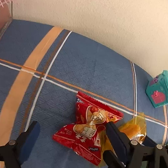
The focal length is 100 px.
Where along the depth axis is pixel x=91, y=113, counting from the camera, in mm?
roughly 111 millimeters
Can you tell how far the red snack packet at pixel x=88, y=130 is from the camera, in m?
roughly 0.100 meters
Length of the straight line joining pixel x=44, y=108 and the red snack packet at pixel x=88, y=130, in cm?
roughly 6.9 centimeters
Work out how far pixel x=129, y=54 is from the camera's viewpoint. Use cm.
roughly 29.2 centimeters
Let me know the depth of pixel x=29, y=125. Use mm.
roughly 108 millimeters
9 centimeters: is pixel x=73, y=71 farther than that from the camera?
yes
